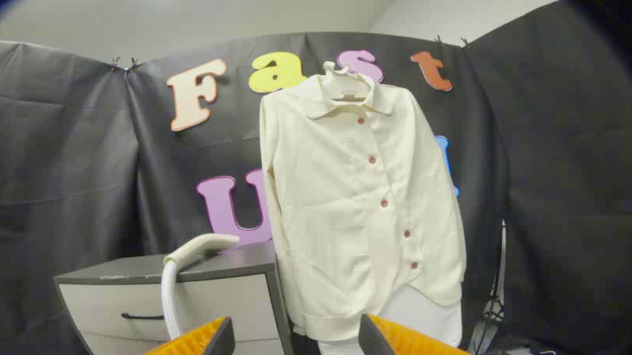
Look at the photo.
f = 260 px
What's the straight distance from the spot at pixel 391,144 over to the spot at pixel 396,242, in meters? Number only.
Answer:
0.230
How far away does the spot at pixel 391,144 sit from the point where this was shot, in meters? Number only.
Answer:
0.525
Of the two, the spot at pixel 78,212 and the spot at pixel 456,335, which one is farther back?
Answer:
spot at pixel 78,212
